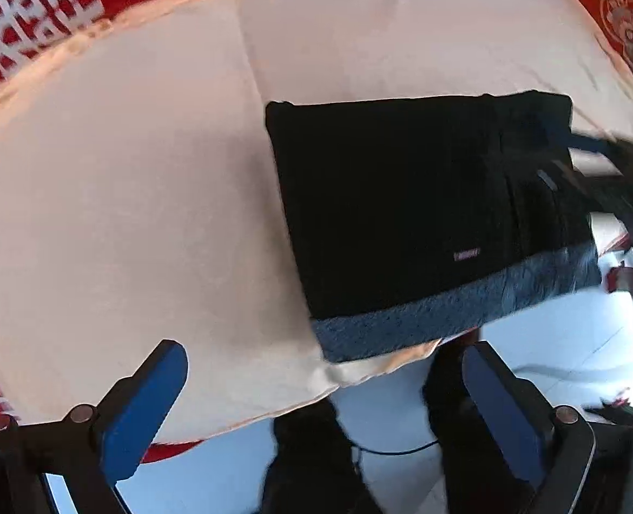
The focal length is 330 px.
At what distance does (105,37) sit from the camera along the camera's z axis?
0.292 m

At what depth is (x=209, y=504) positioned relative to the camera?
761 mm

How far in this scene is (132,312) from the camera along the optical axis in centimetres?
28.6

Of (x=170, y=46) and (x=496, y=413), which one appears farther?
(x=170, y=46)

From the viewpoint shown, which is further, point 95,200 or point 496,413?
point 95,200

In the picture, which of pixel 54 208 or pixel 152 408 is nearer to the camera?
pixel 152 408

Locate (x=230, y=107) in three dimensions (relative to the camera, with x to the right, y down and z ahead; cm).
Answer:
(-8.8, -15.2, 30.9)

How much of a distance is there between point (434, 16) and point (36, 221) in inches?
21.63

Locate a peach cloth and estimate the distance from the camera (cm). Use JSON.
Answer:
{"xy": [115, 213], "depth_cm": 28.5}

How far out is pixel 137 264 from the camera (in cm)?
28.8

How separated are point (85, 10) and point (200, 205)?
0.351m

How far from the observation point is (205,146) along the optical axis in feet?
0.995

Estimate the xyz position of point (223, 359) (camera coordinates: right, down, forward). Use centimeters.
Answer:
(-9.1, 10.1, 30.7)

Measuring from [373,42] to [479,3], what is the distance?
0.221 metres

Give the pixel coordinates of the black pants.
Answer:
(408,206)

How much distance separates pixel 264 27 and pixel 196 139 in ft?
0.545

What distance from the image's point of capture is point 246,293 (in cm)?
30.2

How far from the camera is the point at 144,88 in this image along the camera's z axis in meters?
0.295

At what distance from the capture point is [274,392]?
12.49 inches
